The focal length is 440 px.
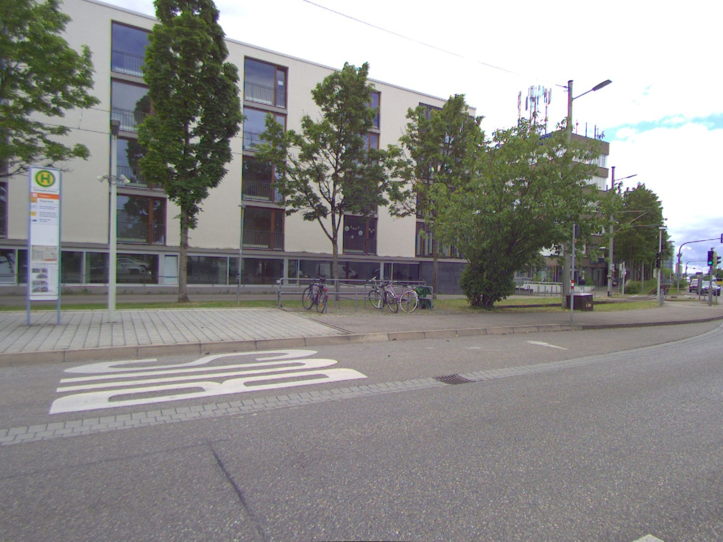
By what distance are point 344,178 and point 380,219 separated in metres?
7.23

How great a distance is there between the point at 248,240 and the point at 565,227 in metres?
19.7

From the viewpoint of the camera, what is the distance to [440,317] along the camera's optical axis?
1239 centimetres

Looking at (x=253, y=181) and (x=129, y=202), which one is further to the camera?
(x=253, y=181)

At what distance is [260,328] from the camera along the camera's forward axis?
9.27m

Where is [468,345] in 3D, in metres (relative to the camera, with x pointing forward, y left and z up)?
(9.18, -2.23, -1.49)

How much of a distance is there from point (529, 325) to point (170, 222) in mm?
18814

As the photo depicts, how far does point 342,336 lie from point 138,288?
16070 mm

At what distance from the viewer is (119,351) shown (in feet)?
23.8

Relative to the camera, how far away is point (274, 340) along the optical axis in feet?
28.2

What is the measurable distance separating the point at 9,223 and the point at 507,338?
21.8 m

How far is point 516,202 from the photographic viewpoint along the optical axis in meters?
14.3

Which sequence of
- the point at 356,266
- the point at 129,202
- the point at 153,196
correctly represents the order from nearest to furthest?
the point at 153,196 → the point at 129,202 → the point at 356,266

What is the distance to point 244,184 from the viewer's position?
27.9m

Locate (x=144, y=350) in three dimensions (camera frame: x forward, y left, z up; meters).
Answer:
(7.40, 3.59, -1.26)

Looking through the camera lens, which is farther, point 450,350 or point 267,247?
point 267,247

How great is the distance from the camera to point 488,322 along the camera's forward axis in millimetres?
11731

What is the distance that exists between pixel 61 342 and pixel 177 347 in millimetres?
1748

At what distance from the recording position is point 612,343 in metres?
10.3

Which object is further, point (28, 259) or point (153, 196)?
point (153, 196)

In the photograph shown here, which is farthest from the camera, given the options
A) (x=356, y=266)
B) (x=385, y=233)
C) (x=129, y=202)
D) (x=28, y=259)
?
(x=356, y=266)

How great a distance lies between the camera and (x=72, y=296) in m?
17.8

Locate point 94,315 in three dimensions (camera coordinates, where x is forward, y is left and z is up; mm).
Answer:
(10120, 6029, -971)
